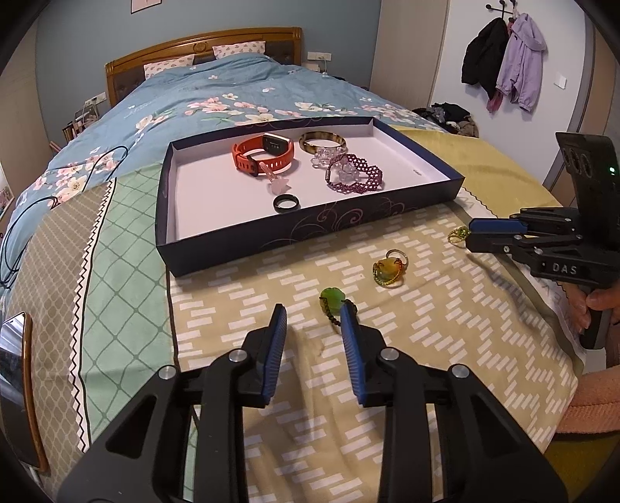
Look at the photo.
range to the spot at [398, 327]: 13.8 cm
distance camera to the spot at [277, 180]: 21.6 cm
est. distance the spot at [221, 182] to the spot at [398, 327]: 20.8 cm
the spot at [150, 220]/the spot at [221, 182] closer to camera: The spot at [150, 220]
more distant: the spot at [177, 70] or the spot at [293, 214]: The spot at [177, 70]
